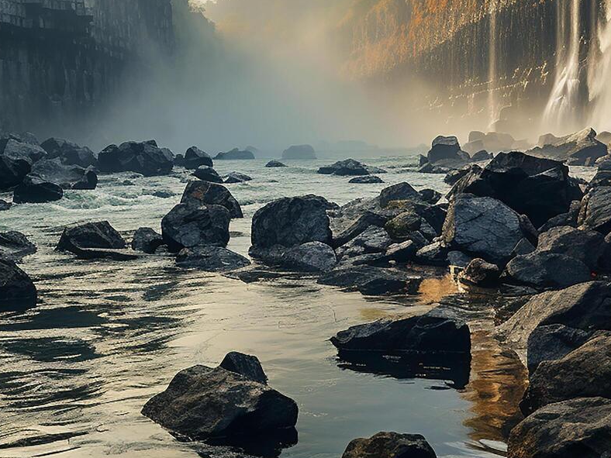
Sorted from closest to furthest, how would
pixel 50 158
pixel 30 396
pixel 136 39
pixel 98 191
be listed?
pixel 30 396, pixel 98 191, pixel 50 158, pixel 136 39

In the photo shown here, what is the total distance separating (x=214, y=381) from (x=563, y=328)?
2.92m

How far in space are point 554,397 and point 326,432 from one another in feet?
5.01

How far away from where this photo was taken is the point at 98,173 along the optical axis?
37.3 m

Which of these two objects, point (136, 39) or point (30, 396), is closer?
point (30, 396)

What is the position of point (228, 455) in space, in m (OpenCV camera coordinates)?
(-0.46, 1.34, 5.10)

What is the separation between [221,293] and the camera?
10.4m

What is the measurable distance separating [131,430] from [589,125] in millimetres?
46050

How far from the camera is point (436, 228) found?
14331 mm

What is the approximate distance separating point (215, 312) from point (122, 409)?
130 inches

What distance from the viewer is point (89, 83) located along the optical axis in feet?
194

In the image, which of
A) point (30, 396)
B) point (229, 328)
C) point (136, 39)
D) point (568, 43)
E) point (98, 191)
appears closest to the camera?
point (30, 396)

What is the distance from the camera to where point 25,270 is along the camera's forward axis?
11.9 m

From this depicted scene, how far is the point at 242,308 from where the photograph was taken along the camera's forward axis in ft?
30.9

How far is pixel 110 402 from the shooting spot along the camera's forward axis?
6091 millimetres

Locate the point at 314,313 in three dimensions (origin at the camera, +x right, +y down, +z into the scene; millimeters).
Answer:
(90, 903, 9166)

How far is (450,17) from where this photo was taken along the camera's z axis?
7470 centimetres

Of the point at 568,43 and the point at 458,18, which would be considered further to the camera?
the point at 458,18

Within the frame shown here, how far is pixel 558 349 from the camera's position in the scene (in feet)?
22.1

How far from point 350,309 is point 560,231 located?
3533 millimetres

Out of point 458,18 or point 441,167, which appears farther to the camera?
point 458,18

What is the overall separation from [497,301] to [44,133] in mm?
49383

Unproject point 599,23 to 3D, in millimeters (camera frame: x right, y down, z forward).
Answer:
(16740, -11734, 48152)
